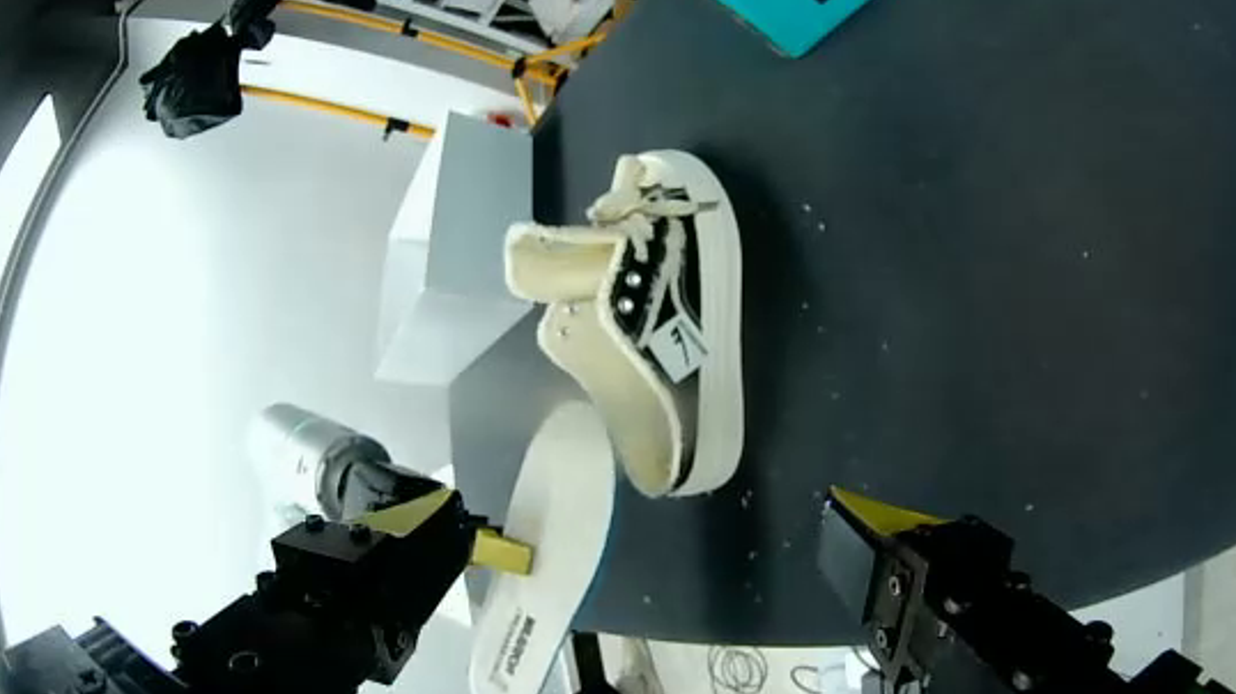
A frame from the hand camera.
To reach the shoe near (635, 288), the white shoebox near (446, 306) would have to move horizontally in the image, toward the right.
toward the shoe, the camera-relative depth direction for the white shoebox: closer
